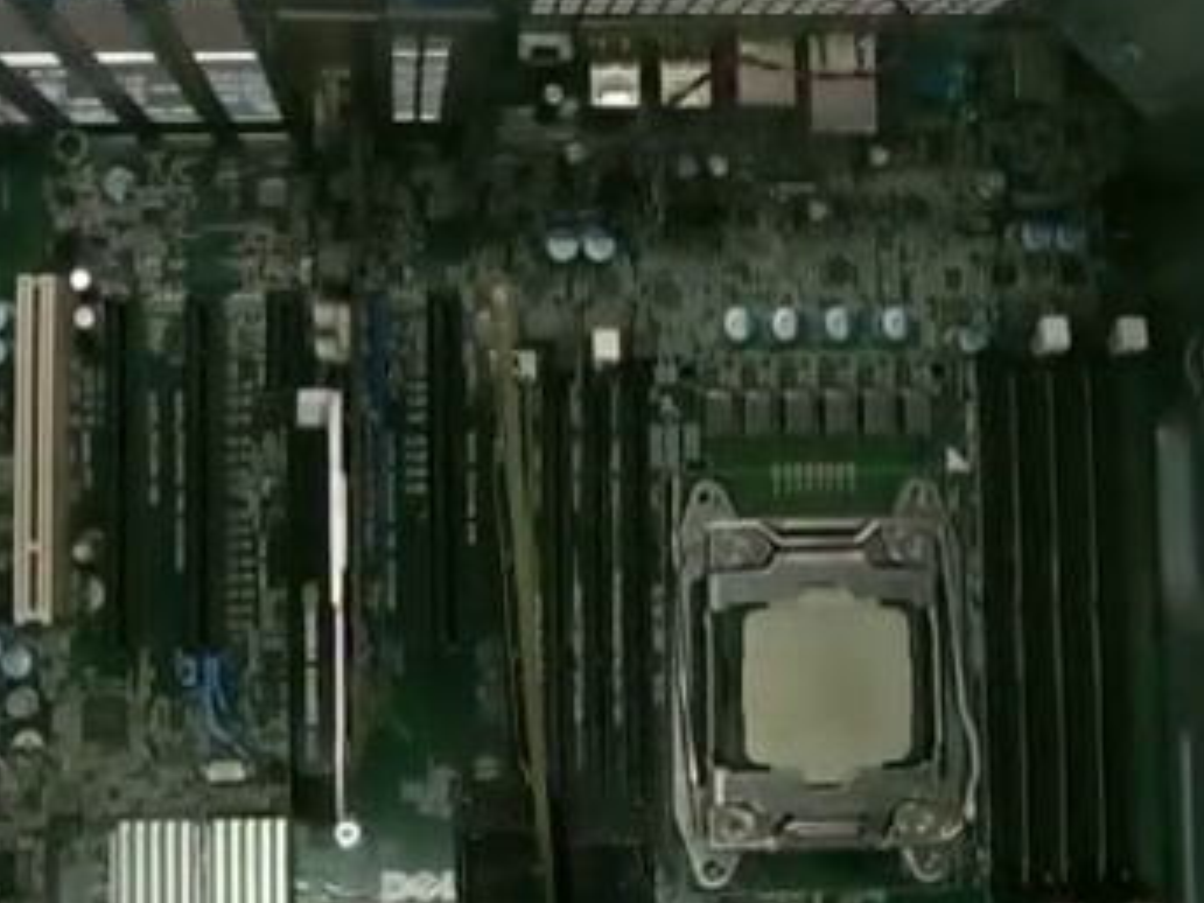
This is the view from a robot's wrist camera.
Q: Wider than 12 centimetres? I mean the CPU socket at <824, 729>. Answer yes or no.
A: No
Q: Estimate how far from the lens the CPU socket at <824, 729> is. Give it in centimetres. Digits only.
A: 34.8
